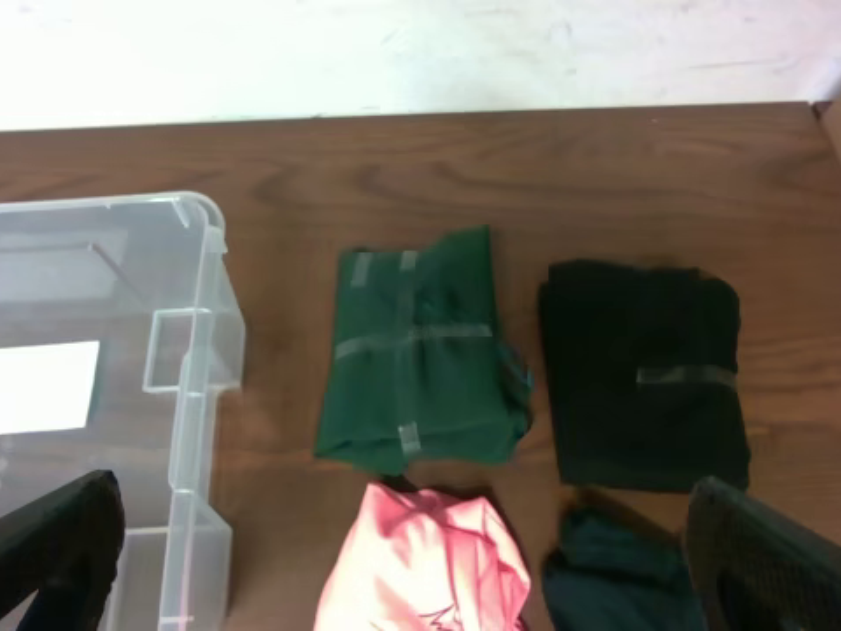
The separation between the fingertips and the black garment at [640, 325] measures 15 in.
Projected onto the approach axis, the distance from the fingertips to the teal garment at [426, 402] comes to 10 in.
For the fingers to line up with the container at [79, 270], the hand should shift 10 in left.
The gripper is lined up with the pink garment at [430, 575] once it moves 1 in right and 8 in down.
To line up with the teal garment at [426, 402], the gripper must shift right.
The approach-axis offset between the TCP and the container is 13 in.
